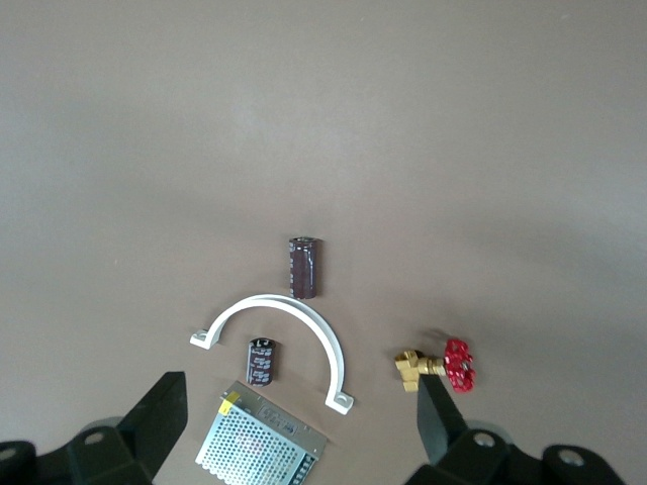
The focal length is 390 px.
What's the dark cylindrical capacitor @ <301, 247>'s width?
About 26 mm, judging by the image.
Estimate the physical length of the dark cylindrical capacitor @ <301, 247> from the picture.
I'd put the dark cylindrical capacitor @ <301, 247> at 64 mm.
